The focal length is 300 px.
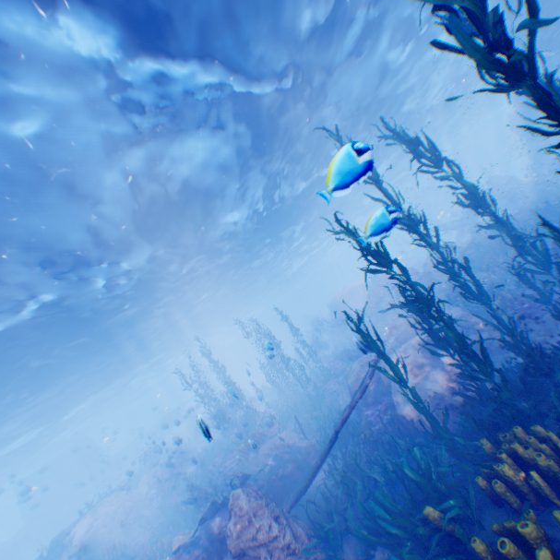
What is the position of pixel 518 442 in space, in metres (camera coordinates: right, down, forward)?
(3.69, 2.51, 4.60)

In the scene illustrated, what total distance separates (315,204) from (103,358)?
912 inches

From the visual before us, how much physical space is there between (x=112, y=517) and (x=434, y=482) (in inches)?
881

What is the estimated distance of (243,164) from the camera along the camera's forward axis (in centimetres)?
1484

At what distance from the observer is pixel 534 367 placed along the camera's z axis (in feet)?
20.8

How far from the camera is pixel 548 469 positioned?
162 inches

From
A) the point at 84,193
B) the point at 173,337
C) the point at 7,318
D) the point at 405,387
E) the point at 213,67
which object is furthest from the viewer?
the point at 173,337

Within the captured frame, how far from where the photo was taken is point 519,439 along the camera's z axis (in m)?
4.54

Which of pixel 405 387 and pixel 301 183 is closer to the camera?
pixel 405 387

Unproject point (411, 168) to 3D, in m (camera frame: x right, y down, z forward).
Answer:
(18.28, -15.53, 41.23)

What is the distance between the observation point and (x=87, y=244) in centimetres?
1238

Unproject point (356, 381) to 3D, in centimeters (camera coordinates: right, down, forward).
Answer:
(316, 420, 1228)

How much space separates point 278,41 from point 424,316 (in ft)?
33.5

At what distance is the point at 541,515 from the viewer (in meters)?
4.06

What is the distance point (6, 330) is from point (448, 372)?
18.4 m

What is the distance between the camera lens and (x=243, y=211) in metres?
19.2

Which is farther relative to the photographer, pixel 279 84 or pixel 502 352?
pixel 279 84

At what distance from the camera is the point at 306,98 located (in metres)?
13.7

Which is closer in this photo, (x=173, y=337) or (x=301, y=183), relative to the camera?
(x=301, y=183)

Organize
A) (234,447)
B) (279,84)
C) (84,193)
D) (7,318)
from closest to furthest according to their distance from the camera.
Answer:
(84,193) < (279,84) < (7,318) < (234,447)

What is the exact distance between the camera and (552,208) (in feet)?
46.4

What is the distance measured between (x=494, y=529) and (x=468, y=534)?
886 mm

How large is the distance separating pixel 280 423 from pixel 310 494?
27.7ft
